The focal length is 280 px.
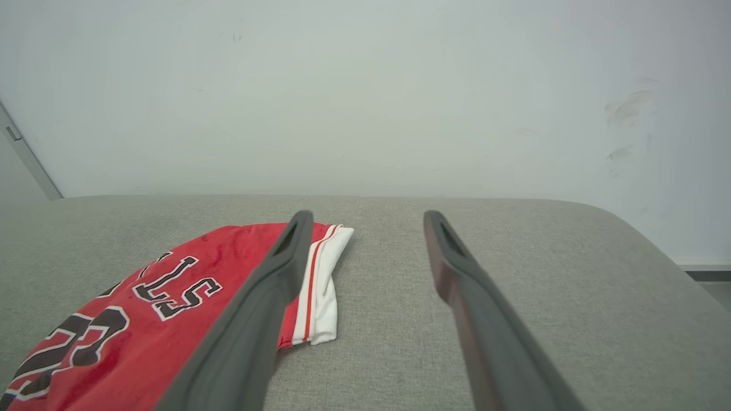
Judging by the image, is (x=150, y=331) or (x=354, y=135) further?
(x=354, y=135)

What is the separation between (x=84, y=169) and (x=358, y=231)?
0.807 m

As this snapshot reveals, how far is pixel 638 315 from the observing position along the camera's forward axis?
25.6 cm

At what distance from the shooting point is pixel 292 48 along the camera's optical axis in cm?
50.9

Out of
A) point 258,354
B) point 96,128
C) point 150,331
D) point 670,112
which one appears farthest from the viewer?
point 96,128

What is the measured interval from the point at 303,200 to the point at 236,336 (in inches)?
16.48

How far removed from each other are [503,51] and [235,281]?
549mm

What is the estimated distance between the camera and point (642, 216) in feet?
2.019

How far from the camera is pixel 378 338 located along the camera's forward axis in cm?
24.5

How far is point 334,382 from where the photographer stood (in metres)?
0.216

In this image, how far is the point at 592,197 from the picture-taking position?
0.604m

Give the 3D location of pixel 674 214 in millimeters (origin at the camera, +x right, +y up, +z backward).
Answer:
(718, -29, -606)

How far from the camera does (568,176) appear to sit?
587 millimetres

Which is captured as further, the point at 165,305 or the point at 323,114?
the point at 323,114

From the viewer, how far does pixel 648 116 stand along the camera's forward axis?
1.686 ft

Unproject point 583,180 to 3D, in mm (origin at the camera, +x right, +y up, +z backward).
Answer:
(471, 47, -587)

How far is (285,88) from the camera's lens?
54.7 cm

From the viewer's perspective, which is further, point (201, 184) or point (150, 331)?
point (201, 184)

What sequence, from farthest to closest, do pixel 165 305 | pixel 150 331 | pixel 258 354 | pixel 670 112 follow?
pixel 670 112, pixel 165 305, pixel 150 331, pixel 258 354

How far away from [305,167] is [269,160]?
0.277ft

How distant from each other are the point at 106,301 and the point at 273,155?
0.442m

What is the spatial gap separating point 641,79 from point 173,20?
34.40 inches

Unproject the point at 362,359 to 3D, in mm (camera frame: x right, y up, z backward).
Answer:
(-2, -131, -230)
